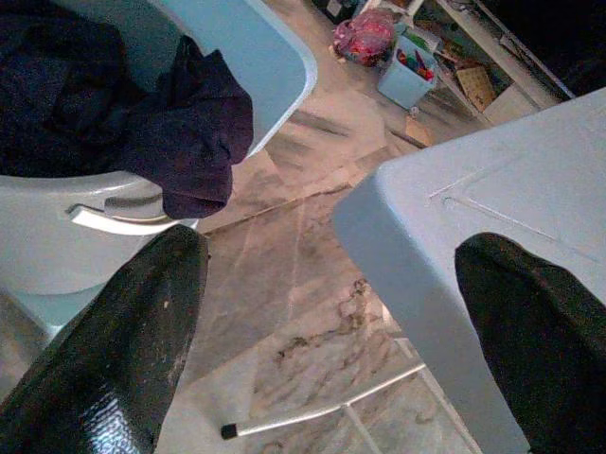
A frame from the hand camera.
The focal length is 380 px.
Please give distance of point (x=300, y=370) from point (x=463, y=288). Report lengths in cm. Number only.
88.4
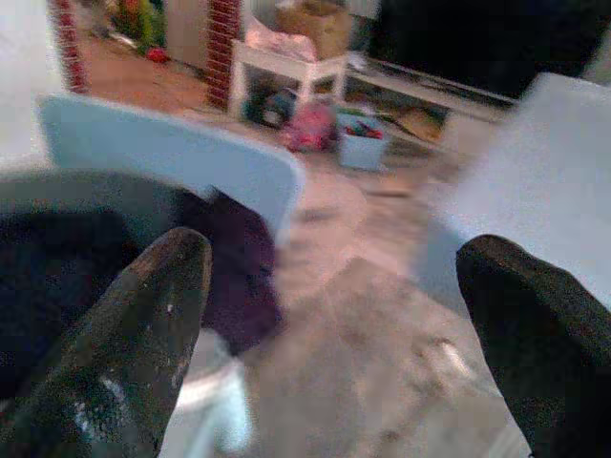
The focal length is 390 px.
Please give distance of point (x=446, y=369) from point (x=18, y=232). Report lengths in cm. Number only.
99.2
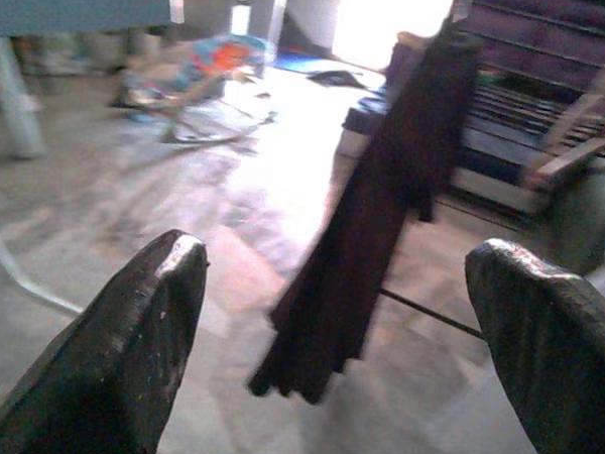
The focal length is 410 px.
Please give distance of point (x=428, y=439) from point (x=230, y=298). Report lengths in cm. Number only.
56.8
